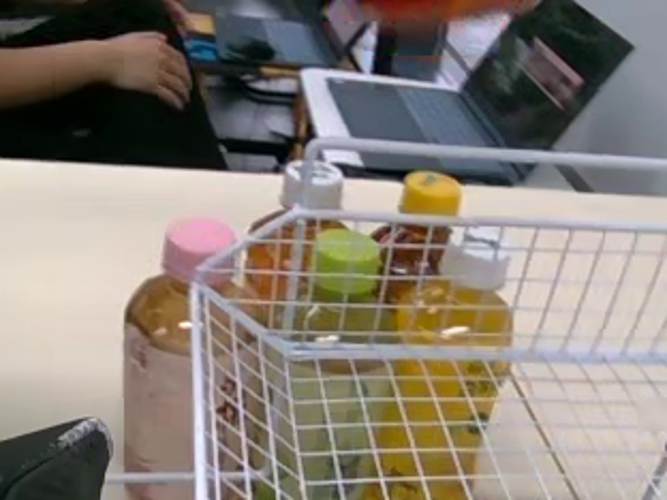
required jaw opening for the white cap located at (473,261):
0.03 meters.
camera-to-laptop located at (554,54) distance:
1.11 meters.
